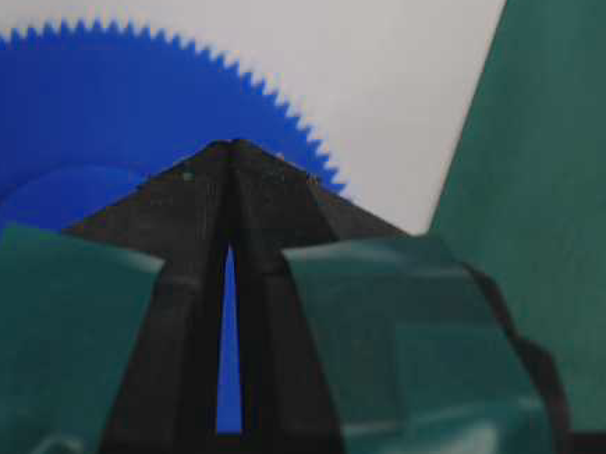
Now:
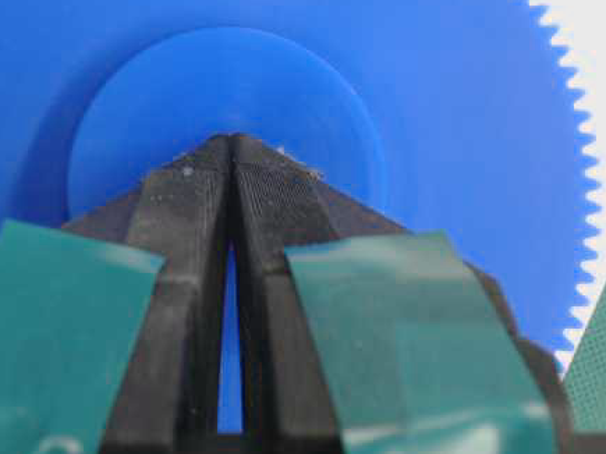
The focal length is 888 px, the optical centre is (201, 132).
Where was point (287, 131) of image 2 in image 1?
hidden
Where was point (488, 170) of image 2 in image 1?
hidden
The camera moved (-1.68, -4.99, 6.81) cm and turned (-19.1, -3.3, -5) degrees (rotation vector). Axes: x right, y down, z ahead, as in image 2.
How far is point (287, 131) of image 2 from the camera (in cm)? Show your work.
Same point in image 1: hidden, so can't triangulate
Depth ≈ 16.0 cm
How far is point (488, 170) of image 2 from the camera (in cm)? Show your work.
Same point in image 1: hidden, so can't triangulate
Depth ≈ 16.3 cm
